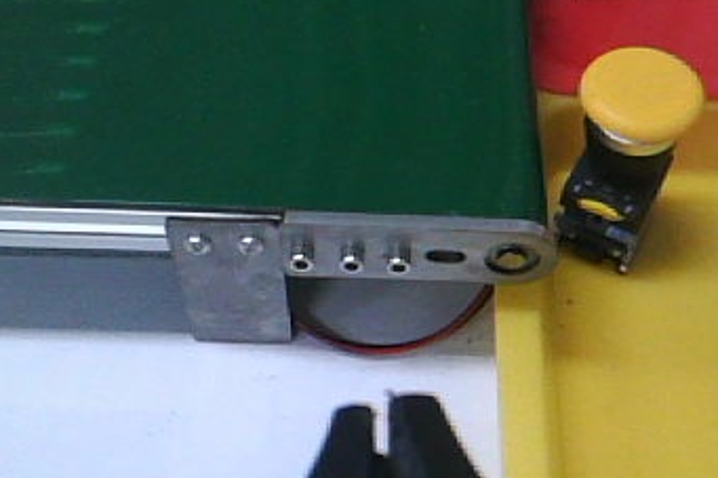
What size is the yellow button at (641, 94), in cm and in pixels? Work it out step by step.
True size ≈ 3.6 cm
Opposite edges: (588, 68), (694, 121)
Apparent size = √((694 − 588)² + (121 − 68)²) = 119 px
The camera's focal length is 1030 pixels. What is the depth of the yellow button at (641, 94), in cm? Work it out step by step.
Depth = focal length × true size ÷ apparent size = 1030 × 3.6 ÷ 119 = 31.2 cm
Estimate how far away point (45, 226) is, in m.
0.302
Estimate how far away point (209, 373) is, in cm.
34.5
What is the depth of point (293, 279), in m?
0.343
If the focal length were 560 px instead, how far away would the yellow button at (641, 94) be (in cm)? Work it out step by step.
Depth = focal length × true size ÷ apparent size = 560 × 3.6 ÷ 119 = 16.9 cm
